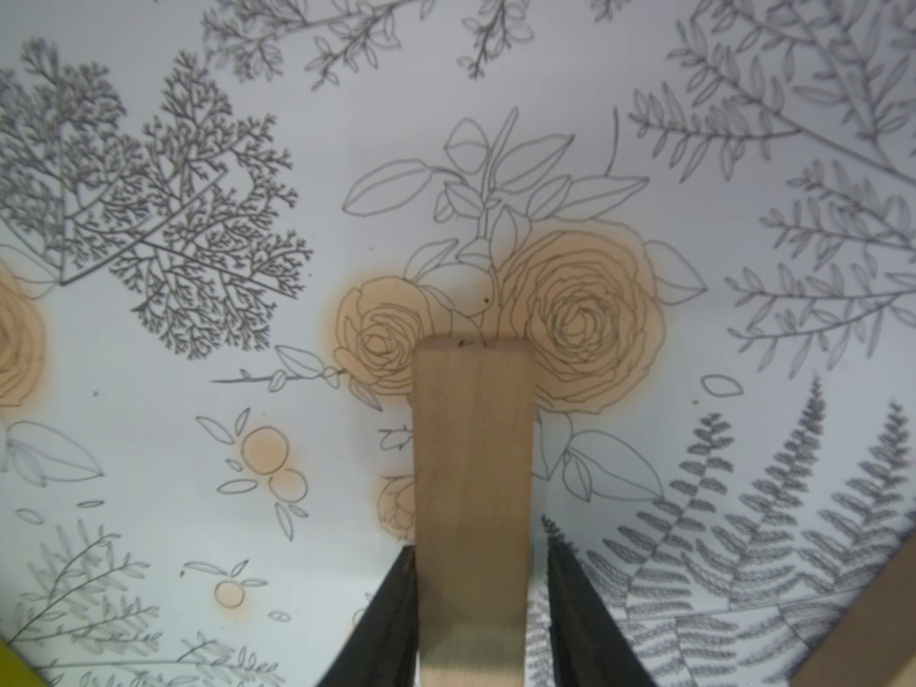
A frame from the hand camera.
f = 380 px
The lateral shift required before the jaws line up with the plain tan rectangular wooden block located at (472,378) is 0.2 centimetres left.
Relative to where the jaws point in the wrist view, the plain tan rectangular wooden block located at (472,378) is 4.9 centimetres up.
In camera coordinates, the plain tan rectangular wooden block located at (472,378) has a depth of 7.5 centimetres.
